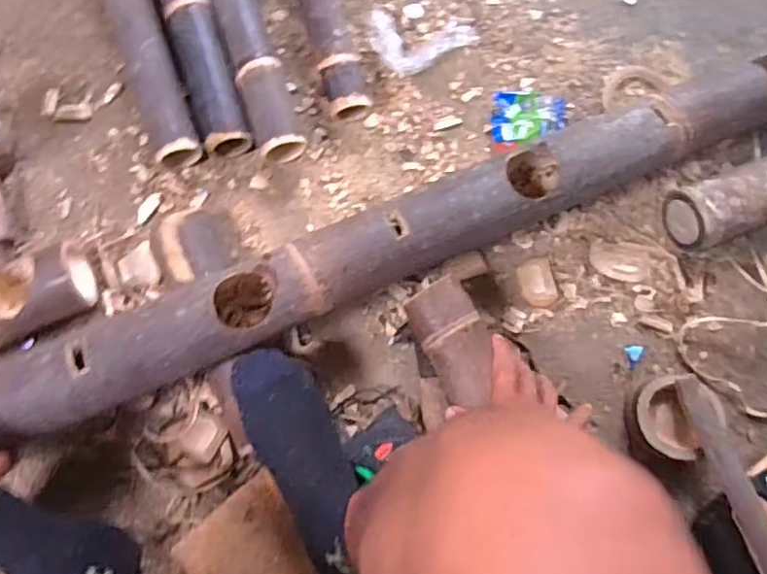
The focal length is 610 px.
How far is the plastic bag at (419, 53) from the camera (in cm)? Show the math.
Edge pixels: (366, 23), (477, 41)
Physical size ≈ 15.0 cm
Size in pixels = √((477 - 366)² + (41 - 23)²) = 112 px
Depth = focal length × physical size / size in pixels = 610 × 15.0 / 112 = 81.7 cm
